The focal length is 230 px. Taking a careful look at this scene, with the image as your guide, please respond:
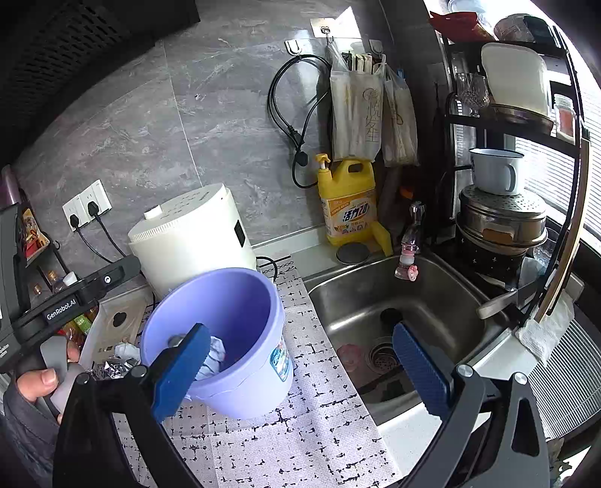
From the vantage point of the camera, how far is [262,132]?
47.6 centimetres

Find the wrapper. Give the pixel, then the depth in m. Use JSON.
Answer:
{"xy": [216, 355], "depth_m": 0.302}

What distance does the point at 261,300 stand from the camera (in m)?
0.31

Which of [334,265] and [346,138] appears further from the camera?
[334,265]

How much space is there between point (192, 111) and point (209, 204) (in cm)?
27.9

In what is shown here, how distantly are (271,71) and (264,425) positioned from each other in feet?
2.25

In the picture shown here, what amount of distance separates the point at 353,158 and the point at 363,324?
0.41 m

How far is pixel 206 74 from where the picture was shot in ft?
1.20

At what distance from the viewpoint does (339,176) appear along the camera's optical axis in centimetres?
50.6

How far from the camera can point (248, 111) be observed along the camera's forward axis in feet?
1.45

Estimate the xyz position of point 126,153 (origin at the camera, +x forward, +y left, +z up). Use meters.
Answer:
(0.396, 0.418, 0.251)

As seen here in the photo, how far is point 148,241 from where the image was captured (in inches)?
11.99

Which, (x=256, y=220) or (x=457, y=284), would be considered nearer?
(x=457, y=284)

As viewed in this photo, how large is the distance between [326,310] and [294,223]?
9.54 inches

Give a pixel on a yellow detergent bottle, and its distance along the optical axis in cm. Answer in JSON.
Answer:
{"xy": [349, 203], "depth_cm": 53.3}

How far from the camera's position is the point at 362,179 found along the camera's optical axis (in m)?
0.52

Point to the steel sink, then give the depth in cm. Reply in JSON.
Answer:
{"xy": [432, 300], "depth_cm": 50.2}

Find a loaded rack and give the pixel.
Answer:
(503, 225)

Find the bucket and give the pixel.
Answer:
(255, 375)

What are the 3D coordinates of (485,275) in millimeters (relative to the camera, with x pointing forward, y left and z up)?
(368, -386, -38)

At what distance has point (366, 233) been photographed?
1.912 ft

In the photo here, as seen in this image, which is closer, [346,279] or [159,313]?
[159,313]
